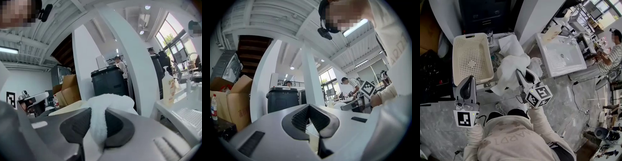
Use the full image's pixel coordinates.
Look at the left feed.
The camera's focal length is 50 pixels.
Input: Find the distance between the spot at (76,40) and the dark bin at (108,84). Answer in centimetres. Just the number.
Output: 128.3
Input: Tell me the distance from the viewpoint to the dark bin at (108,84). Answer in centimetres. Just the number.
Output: 83.6
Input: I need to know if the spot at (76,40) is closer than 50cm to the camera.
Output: No
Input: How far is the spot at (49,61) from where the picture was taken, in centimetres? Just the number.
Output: 189.1
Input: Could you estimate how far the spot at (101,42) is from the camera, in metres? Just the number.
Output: 5.562
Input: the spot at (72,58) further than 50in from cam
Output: Yes
